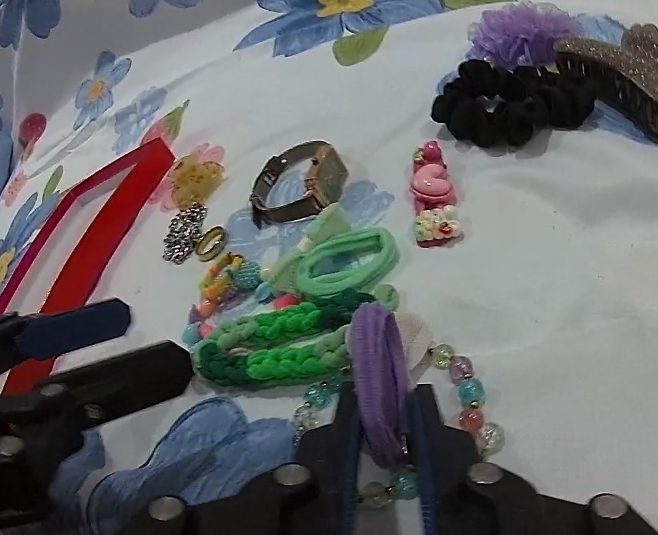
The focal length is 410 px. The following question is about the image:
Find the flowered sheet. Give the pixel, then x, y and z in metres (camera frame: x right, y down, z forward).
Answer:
(608, 263), at (0.102, -0.003, 0.128)

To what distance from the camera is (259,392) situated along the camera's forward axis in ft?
0.511

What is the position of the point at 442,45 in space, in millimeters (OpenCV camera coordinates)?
(85, -179, 289)

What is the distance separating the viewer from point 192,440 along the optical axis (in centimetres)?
14.9

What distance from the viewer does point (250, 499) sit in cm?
7.0

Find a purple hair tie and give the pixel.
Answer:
[381, 384]

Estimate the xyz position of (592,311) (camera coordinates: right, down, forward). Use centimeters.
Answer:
(8.8, 1.4, 11.9)

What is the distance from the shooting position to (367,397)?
11.4 cm

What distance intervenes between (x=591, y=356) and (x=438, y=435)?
0.060m

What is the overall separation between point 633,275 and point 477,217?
72mm

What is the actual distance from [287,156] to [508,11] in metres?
0.191

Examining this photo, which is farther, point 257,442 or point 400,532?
point 257,442

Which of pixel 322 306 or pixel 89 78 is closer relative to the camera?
pixel 322 306

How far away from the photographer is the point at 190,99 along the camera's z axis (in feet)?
1.394

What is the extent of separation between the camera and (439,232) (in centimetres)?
17.0

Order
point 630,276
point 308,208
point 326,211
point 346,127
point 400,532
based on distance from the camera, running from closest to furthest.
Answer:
1. point 400,532
2. point 630,276
3. point 326,211
4. point 308,208
5. point 346,127

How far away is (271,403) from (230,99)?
1.054 ft

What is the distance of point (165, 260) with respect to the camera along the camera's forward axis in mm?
259

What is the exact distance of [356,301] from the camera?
0.157 meters
